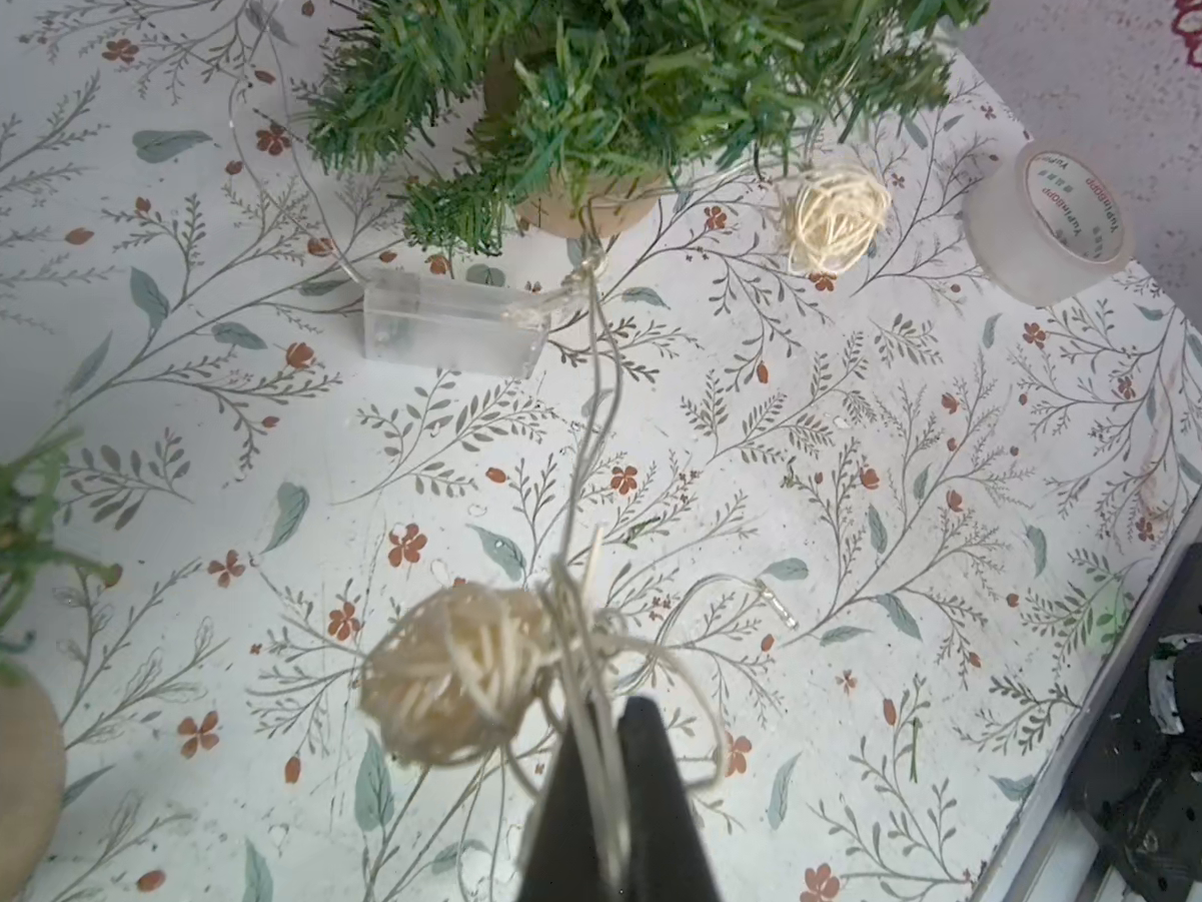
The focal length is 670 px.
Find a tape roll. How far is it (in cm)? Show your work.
Position in the image: (1033, 231)
Edge pixels: (1010, 159), (1078, 292)
Size in the image = sqrt((1078 - 1010)^2 + (292 - 159)^2) = 149 px
Physical size ≈ 9.3 cm
Distance from the camera = focal length * physical size / size in the image = 670 * 9.3 / 149 = 41.8 cm
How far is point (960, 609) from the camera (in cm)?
36.1
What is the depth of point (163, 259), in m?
0.300
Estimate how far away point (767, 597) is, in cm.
33.0
